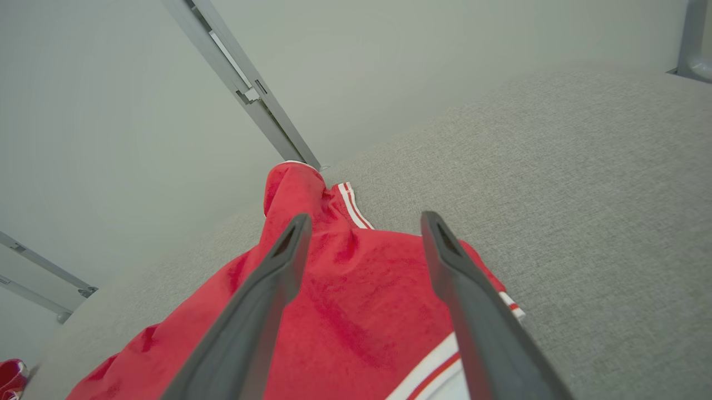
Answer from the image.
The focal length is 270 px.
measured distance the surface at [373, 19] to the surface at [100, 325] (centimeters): 72.1
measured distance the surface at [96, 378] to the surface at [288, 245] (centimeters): 31.2
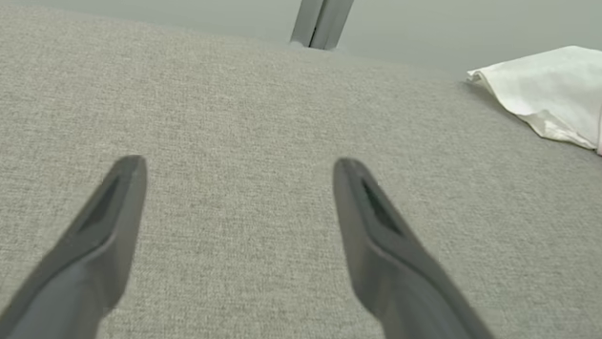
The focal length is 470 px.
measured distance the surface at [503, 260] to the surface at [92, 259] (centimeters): 22.6
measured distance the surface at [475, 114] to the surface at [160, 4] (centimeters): 46.0
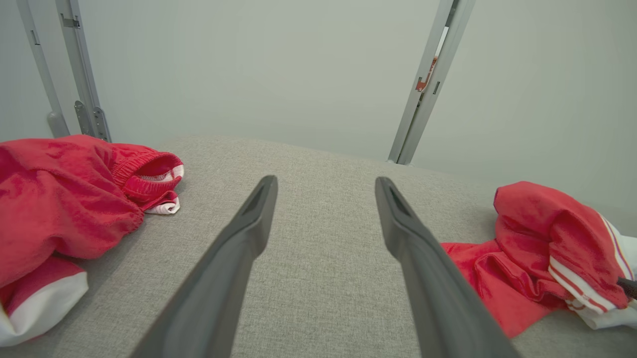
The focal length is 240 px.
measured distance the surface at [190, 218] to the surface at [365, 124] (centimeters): 58.2
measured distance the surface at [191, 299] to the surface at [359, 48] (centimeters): 69.2
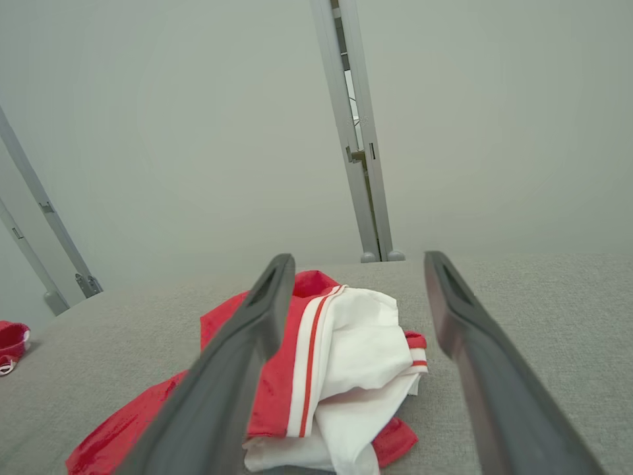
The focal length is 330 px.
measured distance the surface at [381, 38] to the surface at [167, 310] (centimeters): 59.8
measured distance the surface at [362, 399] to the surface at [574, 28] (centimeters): 66.7
